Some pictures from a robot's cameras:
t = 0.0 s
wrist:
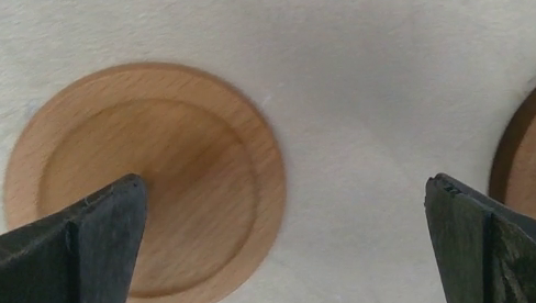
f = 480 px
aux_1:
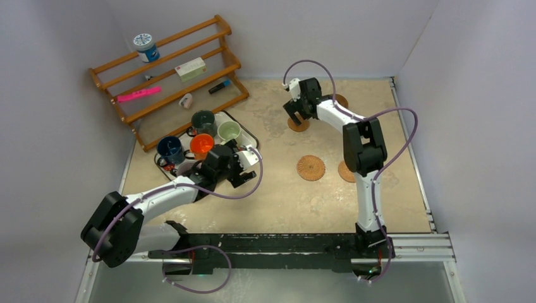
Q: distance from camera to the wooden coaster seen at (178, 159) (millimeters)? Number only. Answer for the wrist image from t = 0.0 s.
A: 161
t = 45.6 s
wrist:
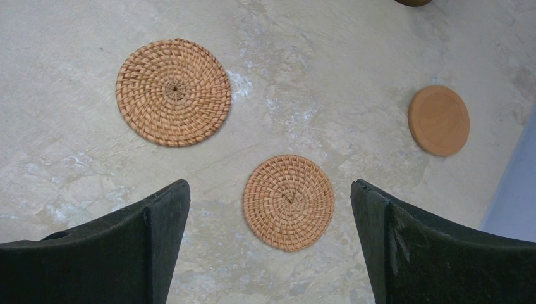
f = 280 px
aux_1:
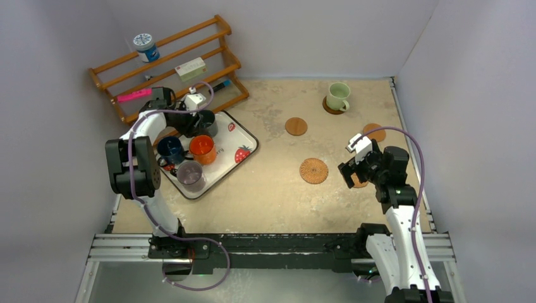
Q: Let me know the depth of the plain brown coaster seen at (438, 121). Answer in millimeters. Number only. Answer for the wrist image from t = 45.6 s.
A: 340
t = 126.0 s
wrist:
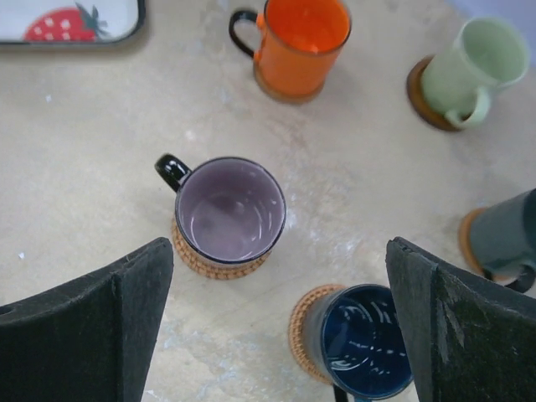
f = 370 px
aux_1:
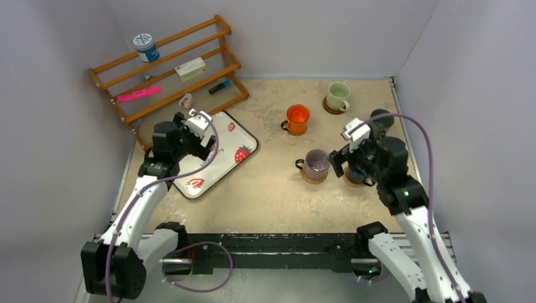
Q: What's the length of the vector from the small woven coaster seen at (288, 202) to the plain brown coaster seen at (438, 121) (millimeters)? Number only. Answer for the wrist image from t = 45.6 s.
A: 218
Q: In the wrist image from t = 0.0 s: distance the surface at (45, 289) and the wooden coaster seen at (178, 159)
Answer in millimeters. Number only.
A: 74
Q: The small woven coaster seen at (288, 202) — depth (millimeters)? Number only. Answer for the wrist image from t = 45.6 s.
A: 285
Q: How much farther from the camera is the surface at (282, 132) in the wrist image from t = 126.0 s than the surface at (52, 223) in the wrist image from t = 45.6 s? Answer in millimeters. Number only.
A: 188
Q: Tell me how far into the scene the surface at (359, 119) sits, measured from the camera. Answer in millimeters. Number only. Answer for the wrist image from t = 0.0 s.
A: 177
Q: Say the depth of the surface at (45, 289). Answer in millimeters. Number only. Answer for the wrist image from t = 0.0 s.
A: 92
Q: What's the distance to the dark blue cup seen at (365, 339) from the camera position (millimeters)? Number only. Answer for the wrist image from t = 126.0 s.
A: 361
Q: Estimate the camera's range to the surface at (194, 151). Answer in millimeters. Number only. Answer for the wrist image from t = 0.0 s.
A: 162
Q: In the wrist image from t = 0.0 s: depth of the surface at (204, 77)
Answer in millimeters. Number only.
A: 156
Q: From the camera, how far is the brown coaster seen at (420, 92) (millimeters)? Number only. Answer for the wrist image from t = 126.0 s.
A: 460
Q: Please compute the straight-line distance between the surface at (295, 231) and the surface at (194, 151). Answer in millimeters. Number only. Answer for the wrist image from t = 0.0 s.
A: 51
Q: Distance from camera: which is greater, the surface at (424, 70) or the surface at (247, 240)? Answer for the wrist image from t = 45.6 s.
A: surface at (424, 70)
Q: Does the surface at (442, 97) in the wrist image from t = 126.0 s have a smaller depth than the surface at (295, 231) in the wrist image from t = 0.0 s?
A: No.
